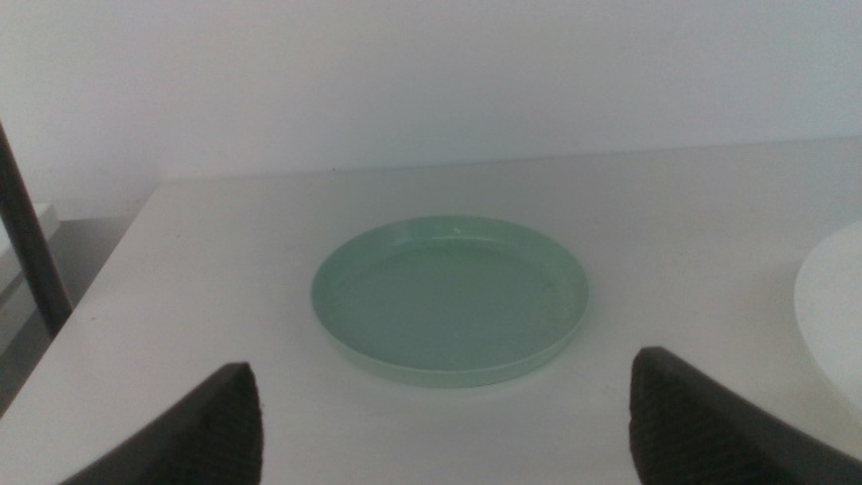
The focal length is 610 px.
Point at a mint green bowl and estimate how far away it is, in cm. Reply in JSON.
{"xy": [451, 299], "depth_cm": 42.0}
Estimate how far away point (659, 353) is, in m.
0.11
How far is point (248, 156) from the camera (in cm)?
61.3
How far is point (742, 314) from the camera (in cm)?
39.8
